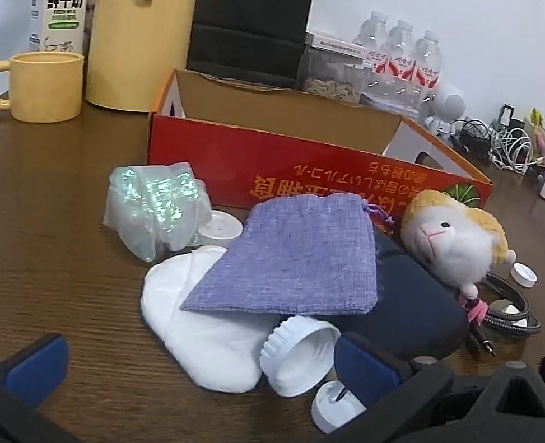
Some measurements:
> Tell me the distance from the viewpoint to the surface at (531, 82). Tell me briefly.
Roughly 881 mm.
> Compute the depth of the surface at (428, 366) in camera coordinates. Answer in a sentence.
It's 95 mm away.
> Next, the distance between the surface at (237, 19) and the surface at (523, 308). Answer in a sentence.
They're about 580 mm apart.
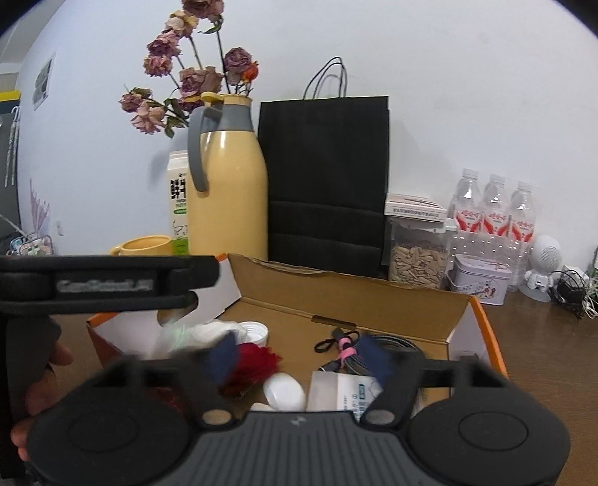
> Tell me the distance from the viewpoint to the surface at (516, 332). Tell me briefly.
Roughly 317 mm.
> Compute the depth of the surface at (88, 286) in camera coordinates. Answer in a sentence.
It's 80 mm away.
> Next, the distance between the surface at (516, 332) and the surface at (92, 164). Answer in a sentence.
They're about 1409 mm apart.
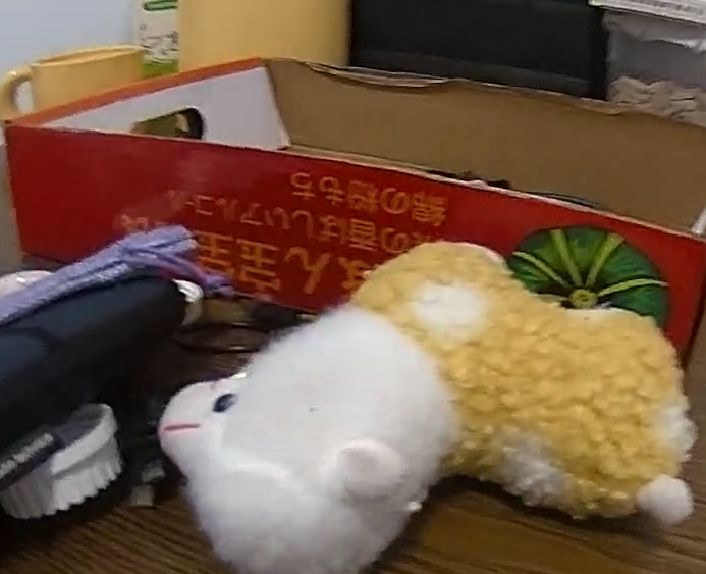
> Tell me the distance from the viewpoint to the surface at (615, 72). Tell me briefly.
Roughly 570 mm.
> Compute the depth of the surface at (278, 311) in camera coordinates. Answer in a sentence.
It's 298 mm away.
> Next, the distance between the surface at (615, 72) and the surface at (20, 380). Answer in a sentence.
They're about 526 mm apart.
